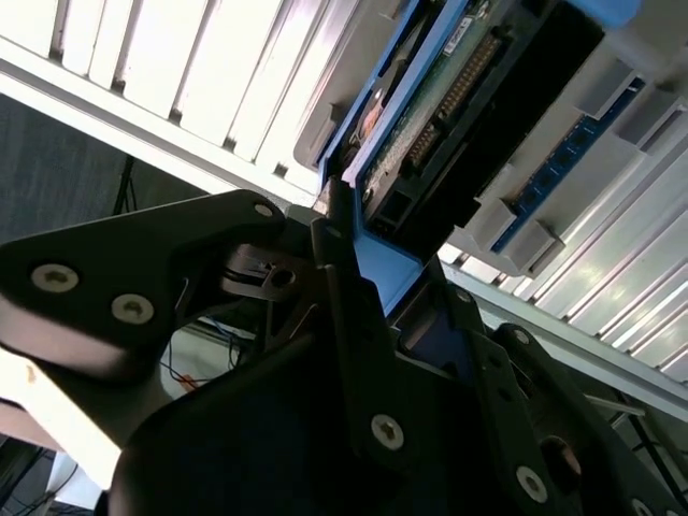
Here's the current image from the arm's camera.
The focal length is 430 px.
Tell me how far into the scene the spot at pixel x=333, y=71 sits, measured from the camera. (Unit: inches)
10.4 in.
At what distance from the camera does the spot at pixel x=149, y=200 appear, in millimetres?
1140 mm.
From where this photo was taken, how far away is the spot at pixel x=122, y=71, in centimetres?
27.1 cm.
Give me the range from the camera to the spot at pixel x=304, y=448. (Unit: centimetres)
6.3 cm.
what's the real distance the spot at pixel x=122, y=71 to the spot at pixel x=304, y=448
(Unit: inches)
11.4 in.
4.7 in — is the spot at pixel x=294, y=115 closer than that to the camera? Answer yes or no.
No.
